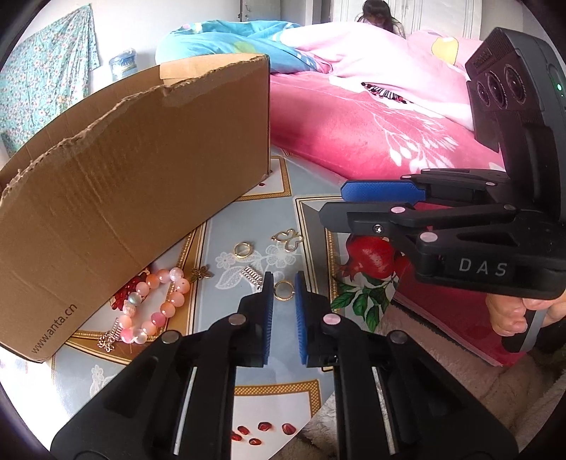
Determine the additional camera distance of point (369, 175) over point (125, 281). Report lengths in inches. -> 4.1 in
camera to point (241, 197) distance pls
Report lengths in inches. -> 7.3 in
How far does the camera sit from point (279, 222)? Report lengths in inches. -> 6.6 in
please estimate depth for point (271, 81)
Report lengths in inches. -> 13.6 in
